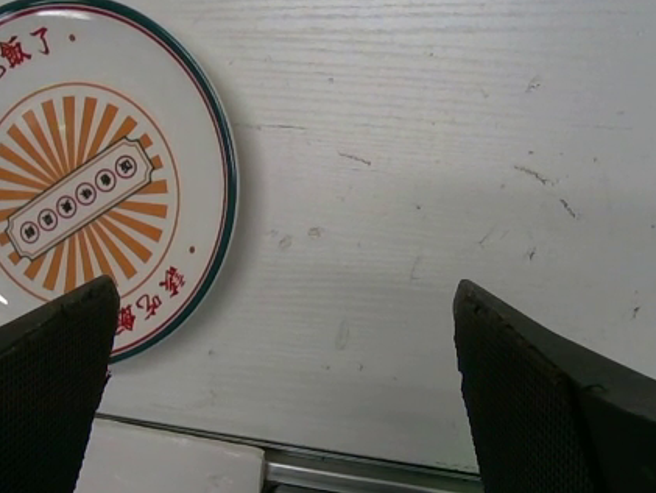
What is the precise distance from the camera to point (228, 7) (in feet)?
0.936

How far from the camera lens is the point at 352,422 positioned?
29.8 centimetres

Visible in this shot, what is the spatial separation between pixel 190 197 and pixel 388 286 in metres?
0.102

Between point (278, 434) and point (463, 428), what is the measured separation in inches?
3.54

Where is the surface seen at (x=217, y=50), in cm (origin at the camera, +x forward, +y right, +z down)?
(28.8, -5.3, -9.4)

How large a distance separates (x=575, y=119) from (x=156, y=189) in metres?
0.195

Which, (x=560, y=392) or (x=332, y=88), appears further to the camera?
(x=332, y=88)

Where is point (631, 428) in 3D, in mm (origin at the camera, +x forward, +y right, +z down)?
(69, 34, 20)

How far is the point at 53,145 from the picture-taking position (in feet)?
0.985

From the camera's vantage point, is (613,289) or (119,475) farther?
(119,475)

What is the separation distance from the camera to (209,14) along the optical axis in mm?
287

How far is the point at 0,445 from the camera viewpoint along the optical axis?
3.67 inches

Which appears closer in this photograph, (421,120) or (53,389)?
(53,389)

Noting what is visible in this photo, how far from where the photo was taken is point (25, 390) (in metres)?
0.101

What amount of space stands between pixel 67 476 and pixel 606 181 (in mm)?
239

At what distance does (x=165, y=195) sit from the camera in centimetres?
29.1

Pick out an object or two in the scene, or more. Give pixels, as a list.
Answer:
- metal rail [474, 485]

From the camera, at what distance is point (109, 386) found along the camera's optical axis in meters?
0.318
